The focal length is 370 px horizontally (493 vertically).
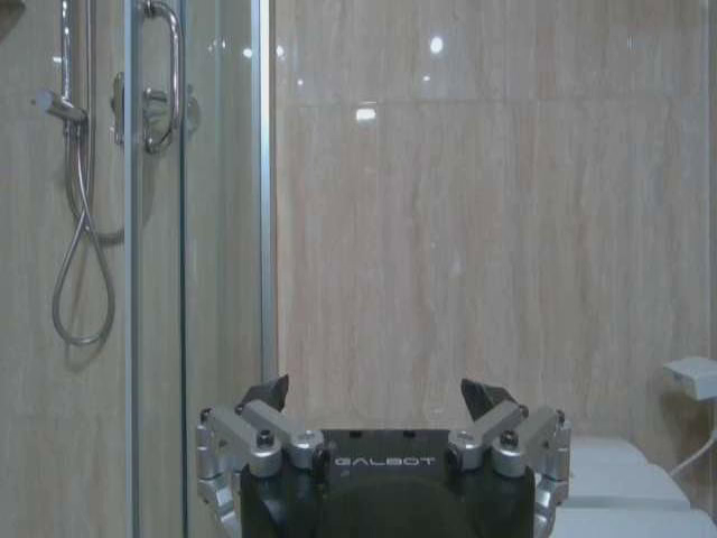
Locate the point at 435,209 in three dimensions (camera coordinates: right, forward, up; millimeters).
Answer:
(188, 933, 127)

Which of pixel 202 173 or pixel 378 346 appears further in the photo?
pixel 378 346

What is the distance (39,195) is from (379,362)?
3.232 ft

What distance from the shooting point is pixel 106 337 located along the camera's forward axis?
98.1 centimetres

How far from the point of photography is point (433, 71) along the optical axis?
930 mm

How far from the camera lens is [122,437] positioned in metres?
0.947

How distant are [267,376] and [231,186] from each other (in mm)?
362

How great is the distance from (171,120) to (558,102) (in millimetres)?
876

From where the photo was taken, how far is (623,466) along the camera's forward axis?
698 millimetres

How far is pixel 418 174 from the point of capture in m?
0.935

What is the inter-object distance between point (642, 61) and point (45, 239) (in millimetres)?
1599

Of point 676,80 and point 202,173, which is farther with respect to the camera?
point 676,80

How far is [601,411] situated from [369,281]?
24.98 inches

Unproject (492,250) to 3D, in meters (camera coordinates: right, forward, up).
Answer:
(0.333, 0.927, 0.047)

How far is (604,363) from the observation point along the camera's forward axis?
3.012 ft

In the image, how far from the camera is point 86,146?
97.3 centimetres

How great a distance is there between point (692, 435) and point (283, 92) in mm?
1207

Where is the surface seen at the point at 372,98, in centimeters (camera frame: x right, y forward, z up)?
(2.9, 93.8, 34.1)

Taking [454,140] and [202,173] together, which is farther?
[454,140]

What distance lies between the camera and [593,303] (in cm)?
92.1

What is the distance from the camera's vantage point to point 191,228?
0.619m
